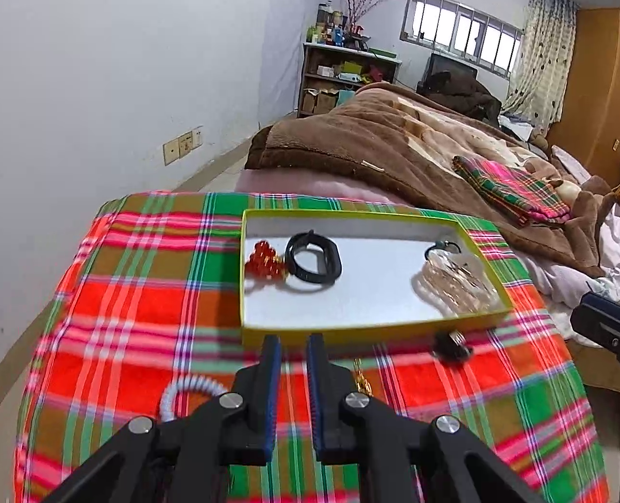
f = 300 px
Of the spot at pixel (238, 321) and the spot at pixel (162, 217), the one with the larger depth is the spot at pixel (162, 217).
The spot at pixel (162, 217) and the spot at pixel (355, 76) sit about 84.9in from each other.
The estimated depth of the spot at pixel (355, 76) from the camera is 77.2in.
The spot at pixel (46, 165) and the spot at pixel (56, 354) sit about 25.4in from each other.
